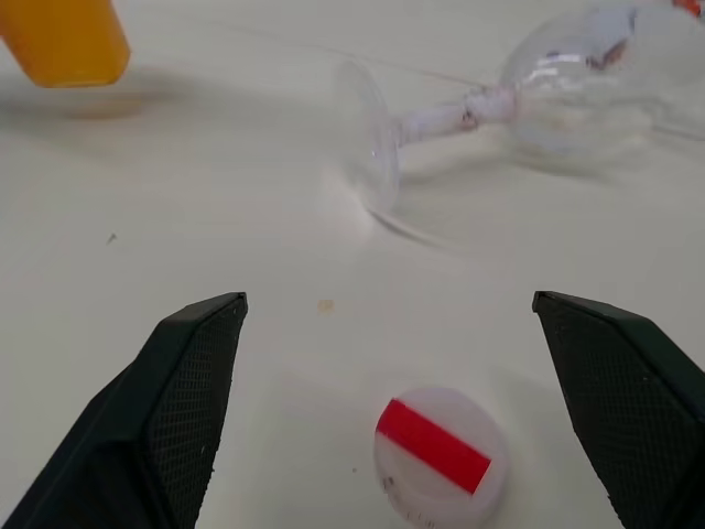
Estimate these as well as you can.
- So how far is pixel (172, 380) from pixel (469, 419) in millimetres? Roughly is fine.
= 103
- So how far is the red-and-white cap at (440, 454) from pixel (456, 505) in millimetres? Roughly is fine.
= 14
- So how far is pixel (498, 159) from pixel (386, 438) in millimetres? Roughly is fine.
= 161
